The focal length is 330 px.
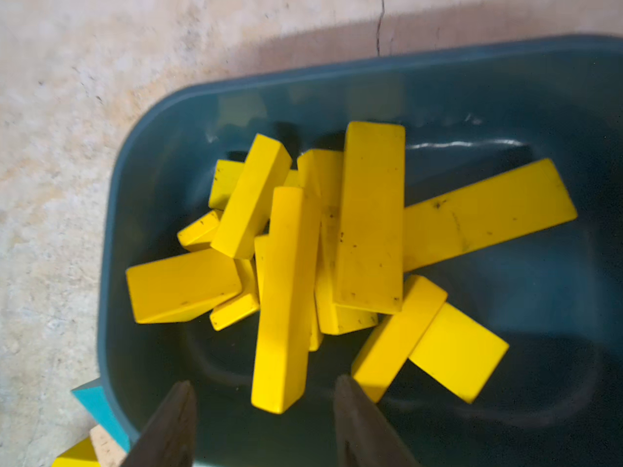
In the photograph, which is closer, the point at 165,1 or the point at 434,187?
the point at 434,187

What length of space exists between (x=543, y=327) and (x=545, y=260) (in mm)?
31

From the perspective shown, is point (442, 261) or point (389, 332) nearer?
point (389, 332)

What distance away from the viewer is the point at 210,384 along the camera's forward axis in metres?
0.193

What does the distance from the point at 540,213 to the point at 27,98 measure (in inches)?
14.90

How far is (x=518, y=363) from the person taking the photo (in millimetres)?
185

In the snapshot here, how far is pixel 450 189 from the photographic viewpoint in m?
0.195

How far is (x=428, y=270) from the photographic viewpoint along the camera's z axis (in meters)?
0.194

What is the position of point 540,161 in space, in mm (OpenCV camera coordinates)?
(109, -33, 179)

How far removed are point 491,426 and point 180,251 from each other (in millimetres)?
188

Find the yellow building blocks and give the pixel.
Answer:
[370, 216]

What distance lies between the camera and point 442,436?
6.69 inches

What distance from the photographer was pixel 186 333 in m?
0.201

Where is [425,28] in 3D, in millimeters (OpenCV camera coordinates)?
(68, -118, 211)

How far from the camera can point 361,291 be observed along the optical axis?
0.515 ft

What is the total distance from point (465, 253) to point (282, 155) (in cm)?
10.3

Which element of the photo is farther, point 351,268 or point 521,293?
point 521,293

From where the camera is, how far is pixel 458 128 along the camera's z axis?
188 mm
